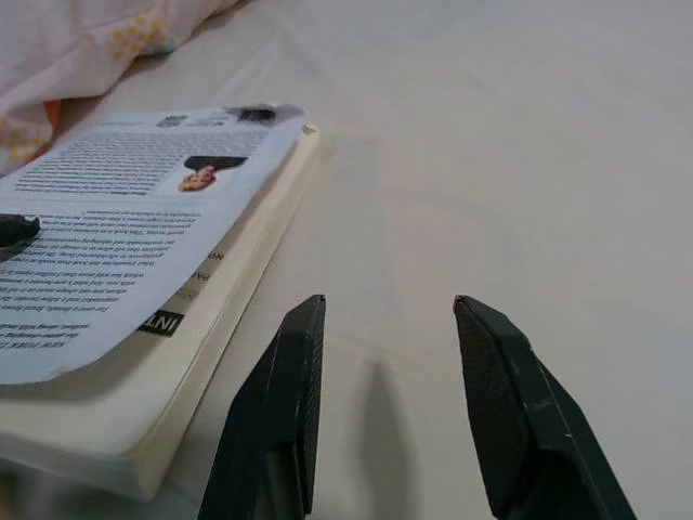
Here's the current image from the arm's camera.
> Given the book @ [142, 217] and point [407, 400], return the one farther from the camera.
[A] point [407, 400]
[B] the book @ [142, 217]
[B]
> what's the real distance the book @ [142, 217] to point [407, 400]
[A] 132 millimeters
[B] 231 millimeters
[A]
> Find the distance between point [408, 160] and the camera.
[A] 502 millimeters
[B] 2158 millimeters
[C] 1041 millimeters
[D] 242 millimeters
[D]
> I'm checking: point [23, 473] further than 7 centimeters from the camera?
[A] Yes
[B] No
[A]
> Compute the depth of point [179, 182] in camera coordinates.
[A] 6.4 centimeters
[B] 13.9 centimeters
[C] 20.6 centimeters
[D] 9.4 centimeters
[C]
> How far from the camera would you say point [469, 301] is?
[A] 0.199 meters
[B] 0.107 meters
[B]
